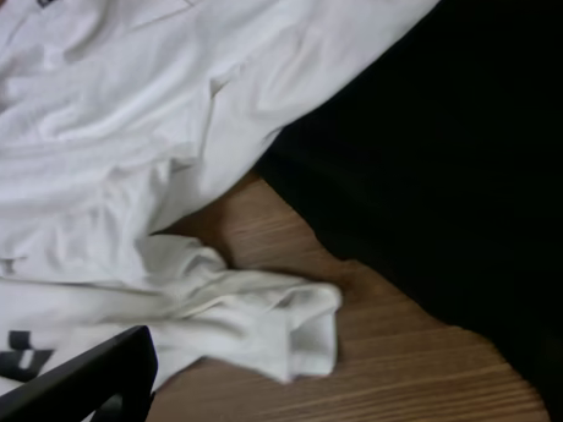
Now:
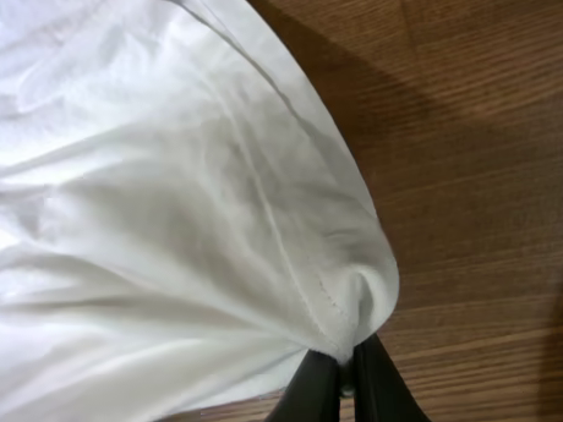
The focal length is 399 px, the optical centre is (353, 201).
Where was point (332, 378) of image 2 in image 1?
on the gripper
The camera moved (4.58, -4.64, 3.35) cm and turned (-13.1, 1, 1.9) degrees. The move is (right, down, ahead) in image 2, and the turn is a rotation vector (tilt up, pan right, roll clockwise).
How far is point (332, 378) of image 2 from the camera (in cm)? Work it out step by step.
Same point in image 1: it moves with the camera, so can't triangulate
Depth by eye ≈ 7.0 cm
